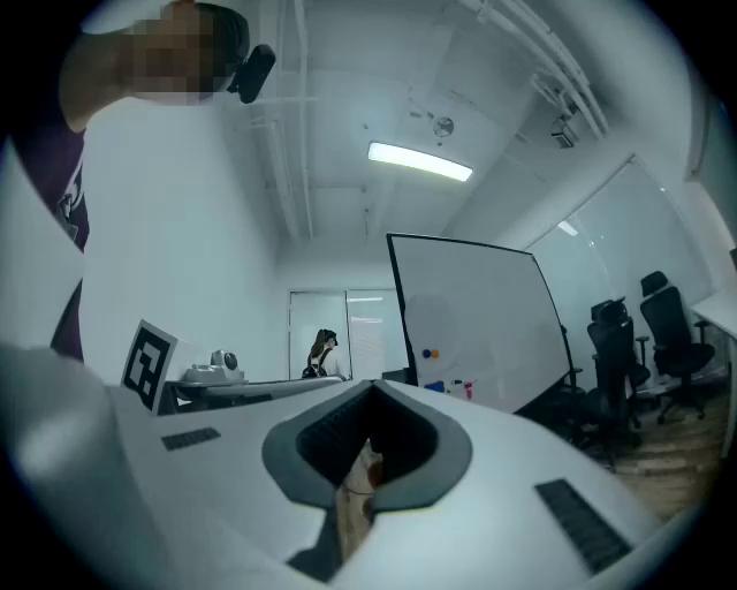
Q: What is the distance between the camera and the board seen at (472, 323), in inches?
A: 26.8 in.
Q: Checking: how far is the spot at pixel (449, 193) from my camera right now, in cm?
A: 262.6 cm.
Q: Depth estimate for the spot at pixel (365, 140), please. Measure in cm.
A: 175.9 cm.
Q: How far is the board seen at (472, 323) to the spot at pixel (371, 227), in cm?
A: 286.4 cm.
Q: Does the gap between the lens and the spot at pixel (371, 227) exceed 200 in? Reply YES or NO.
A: NO.
